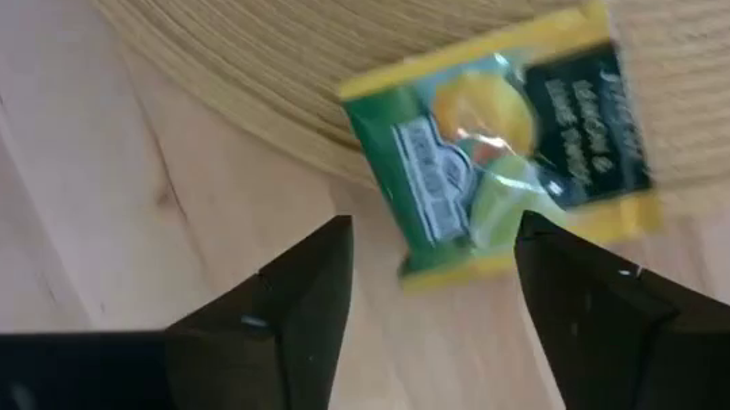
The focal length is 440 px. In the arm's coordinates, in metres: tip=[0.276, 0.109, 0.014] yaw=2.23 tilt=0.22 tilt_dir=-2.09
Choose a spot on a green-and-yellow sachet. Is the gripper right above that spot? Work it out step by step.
Green-and-yellow sachet: pixel (512, 173)
Spot straight below the gripper: (444, 217)
Error right in the picture ≈ 0.019 m
Error up in the picture ≈ 0.013 m
Picture right, in the arm's axes = (cos(yaw), sin(yaw)) = (cos(2.23), sin(2.23)) = (-0.612, 0.790)
Picture up, in the arm's axes = (-sin(yaw), cos(yaw)) = (-0.790, -0.612)
Move = error right × picture right + error up × picture up = 0.019 × (-0.612, 0.790) + 0.013 × (-0.790, -0.612) = (-0.022, 0.007) m
Target = tip + move = (0.276, 0.109) + (-0.022, 0.007) = (0.254, 0.116) m
Distance to move = √((-0.022)² + 0.007²) = 0.023 m
Lined up (within 0.02 m)? 0.023 ≥ 0.02, so no
